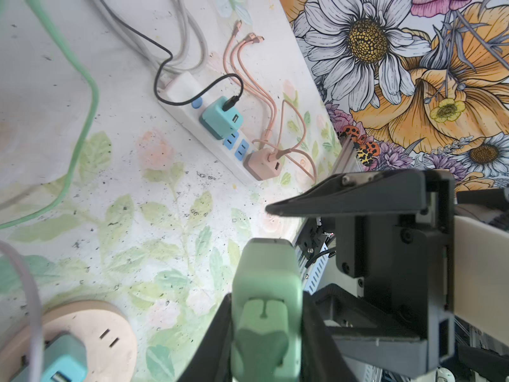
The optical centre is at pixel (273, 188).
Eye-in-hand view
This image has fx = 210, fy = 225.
Determine the vector, in cm, from the camera's origin to the mint green plug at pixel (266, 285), with components along x right, y down, z forward.
(0.0, 3.3, 7.5)
If the camera's axes are x right, y down, z forward, what are the coordinates of the white power strip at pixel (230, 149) relative to the camera, in cm?
(-5.4, -4.9, 32.4)
In the camera's frame, with x right, y down, z forward, what is the (x, y, z) position of the teal USB charger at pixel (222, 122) in cm?
(-5.7, -7.3, 27.4)
